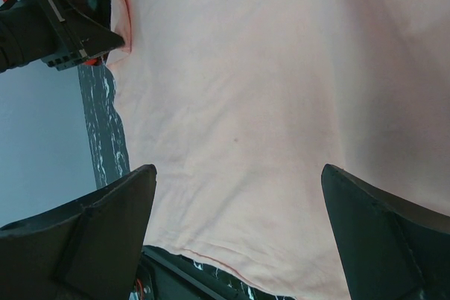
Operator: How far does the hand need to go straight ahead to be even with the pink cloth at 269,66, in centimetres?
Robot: 11.0 centimetres
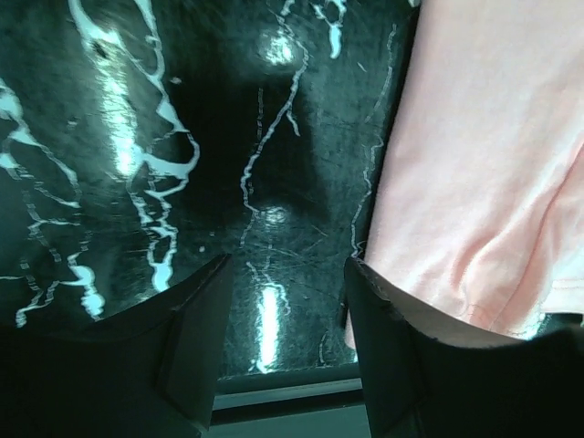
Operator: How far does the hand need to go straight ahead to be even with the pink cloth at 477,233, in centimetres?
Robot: 3.2 centimetres
